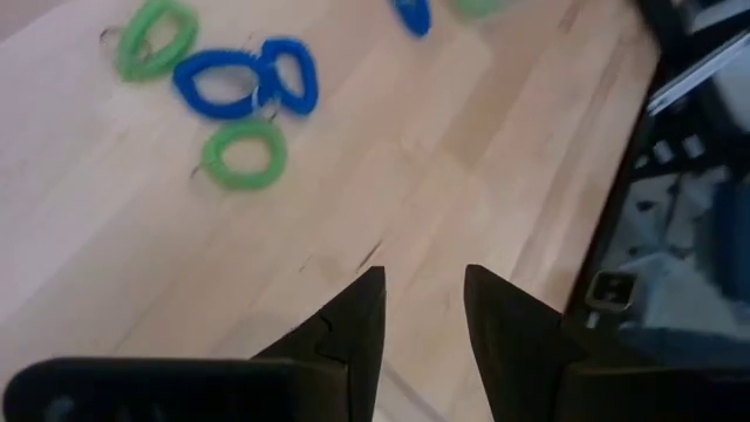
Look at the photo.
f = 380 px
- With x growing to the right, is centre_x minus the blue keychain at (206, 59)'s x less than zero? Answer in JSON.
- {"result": "no"}
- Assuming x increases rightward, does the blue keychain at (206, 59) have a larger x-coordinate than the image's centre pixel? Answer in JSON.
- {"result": "no"}
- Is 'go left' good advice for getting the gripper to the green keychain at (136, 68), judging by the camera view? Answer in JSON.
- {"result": "yes"}
